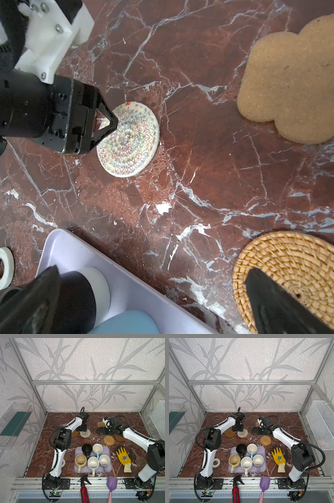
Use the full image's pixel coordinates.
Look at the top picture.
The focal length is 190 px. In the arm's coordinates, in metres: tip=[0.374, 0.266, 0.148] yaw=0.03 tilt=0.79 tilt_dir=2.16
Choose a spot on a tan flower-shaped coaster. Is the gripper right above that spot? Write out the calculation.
Tan flower-shaped coaster: pixel (318, 78)
Spot straight below the gripper: (205, 235)
Gap right in the picture ~ 0.115 m
Gap up in the picture ~ 0.145 m
Picture right, in the arm's axes = (cos(yaw), sin(yaw)) = (cos(0.03), sin(0.03)) = (1.000, 0.030)
Picture up, in the arm's axes = (-sin(yaw), cos(yaw)) = (-0.030, 1.000)
Move = gap right * picture right + gap up * picture up = 0.115 * (1.000, 0.030) + 0.145 * (-0.030, 1.000) = (0.111, 0.148) m
Target = tip + move = (0.374, 0.266) + (0.111, 0.148) = (0.485, 0.414) m
Distance to move = sqrt(0.111**2 + 0.148**2) = 0.185 m
Lined up (within 0.02 m)? 0.185 >= 0.02, so no
